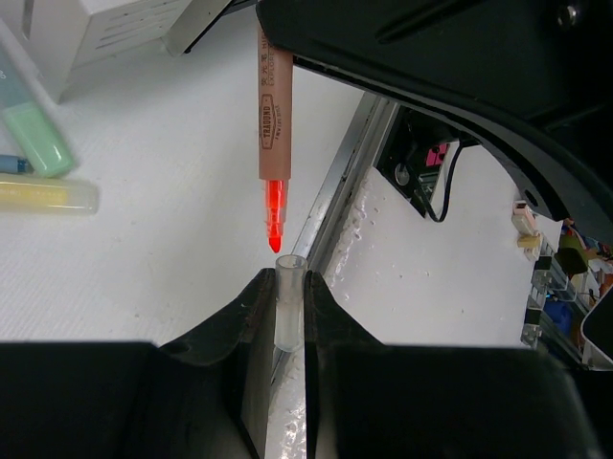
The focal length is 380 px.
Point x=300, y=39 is 22 cm above the table.
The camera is 31 cm above the table.
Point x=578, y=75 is 28 cm above the table.
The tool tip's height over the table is 18 cm.
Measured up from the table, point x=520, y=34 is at 27 cm.
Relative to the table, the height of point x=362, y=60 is 23 cm.
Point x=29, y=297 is 0 cm above the table.
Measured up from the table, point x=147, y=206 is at 0 cm.
